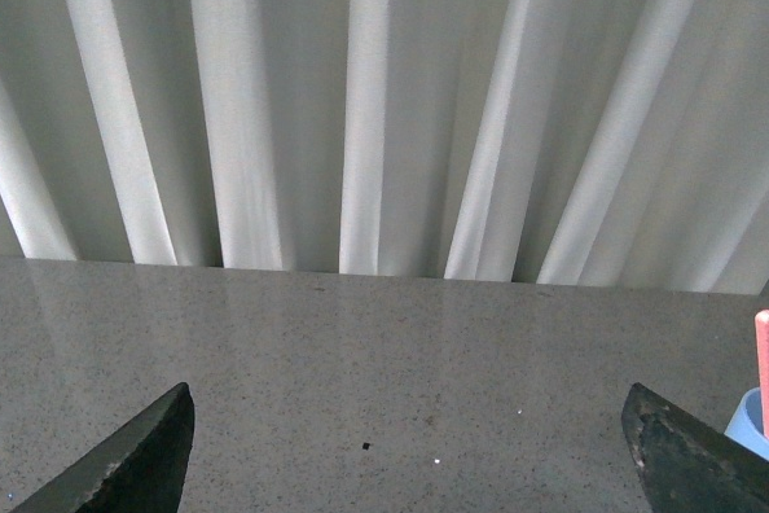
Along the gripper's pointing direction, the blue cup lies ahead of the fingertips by 15.2 cm.
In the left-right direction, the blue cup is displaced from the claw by 23.0 cm right.
